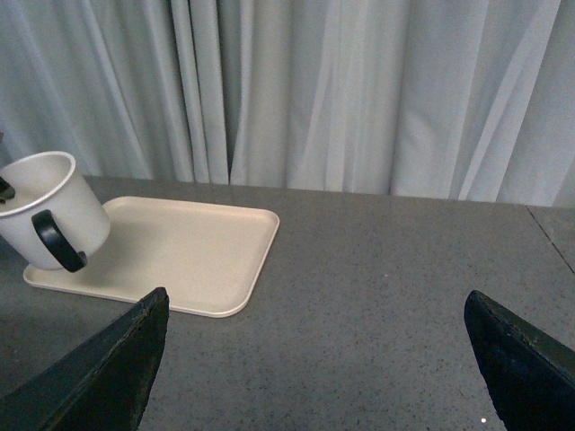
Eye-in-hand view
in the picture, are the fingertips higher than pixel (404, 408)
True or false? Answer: true
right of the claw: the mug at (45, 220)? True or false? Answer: false
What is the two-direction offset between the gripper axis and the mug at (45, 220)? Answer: left by 0.230 metres, down by 0.093 metres
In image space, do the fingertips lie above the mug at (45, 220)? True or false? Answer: false
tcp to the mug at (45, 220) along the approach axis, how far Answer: 0.203 metres
